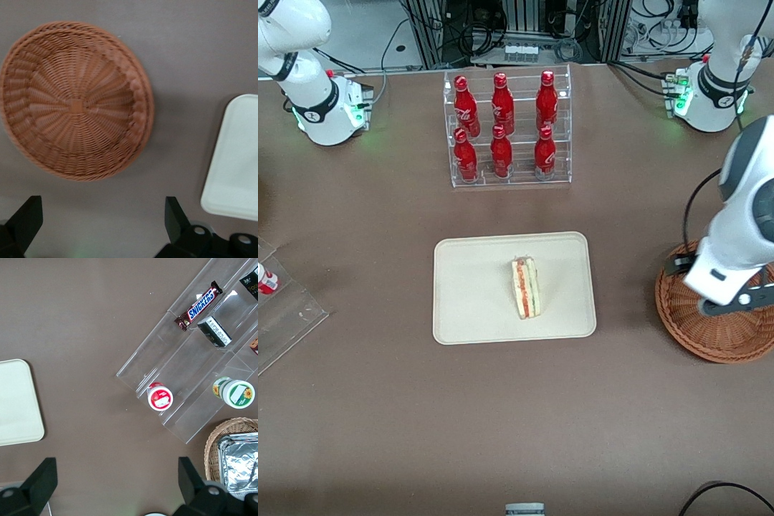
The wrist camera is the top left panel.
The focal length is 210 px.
What's the end-effector-frame vertical offset between the gripper's line and the basket at pixel x=75, y=100? Give it in cm. 7.2 up
can u tell if the tray at pixel x=248, y=161 is left or right of gripper right
Is the basket at pixel x=75, y=100 left or right of the gripper, and by how much? Give it in cm. 7.5 left
How much distance separates the camera from the basket at pixel x=75, y=100? Give it in cm. Digits only. 41.0
How far forward is the tray at pixel x=248, y=161, measured from the fingertips along where the gripper points? Give it in cm. Digits only. 24.7
